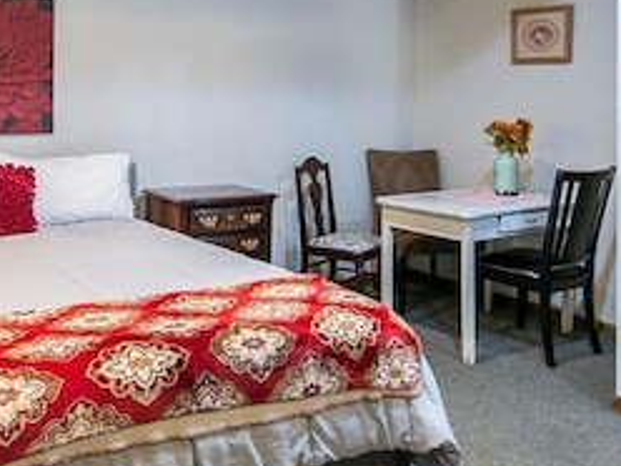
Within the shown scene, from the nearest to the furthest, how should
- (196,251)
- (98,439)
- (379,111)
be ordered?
1. (98,439)
2. (196,251)
3. (379,111)

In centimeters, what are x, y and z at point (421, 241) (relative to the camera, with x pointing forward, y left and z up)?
(456, -64, -2)

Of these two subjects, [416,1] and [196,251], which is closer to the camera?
[196,251]

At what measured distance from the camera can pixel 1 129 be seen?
11.4ft

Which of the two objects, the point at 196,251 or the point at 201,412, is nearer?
the point at 201,412

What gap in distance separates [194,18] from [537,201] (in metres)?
2.22

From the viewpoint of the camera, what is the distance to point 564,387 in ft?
12.0

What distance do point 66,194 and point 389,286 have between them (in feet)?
6.13

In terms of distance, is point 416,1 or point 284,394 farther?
point 416,1

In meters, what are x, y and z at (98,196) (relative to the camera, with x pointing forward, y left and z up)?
(3.50, 1.09, 0.18)

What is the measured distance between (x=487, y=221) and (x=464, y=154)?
4.48 feet

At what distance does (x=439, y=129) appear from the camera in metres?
5.28

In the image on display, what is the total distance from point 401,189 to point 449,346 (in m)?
1.39

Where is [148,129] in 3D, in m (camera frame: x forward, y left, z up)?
(4.08, 0.97, 0.62)

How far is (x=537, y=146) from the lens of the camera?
4.70 m

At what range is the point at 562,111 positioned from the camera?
14.9 ft

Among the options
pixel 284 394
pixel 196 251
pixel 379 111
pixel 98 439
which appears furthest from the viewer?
pixel 379 111

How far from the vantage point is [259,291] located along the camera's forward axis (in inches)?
88.9

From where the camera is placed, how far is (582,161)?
177 inches

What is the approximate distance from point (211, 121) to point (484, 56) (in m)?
1.92

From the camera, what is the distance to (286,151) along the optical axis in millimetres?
4778

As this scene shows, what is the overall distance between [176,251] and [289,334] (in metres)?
1.07

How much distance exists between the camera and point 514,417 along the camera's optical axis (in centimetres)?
327
